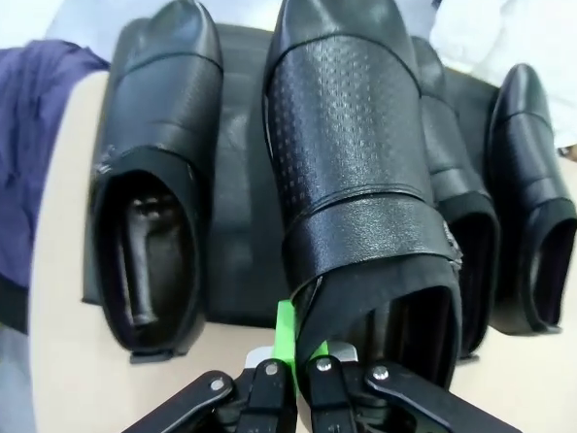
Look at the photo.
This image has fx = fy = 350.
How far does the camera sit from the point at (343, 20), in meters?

That's 0.133 m.

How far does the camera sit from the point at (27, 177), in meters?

That's 0.572 m.

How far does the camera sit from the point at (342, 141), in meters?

That's 0.122 m.

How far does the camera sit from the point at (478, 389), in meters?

That's 0.369 m.

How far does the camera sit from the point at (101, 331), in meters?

That's 0.318 m.

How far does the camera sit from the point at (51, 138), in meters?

That's 0.512 m.

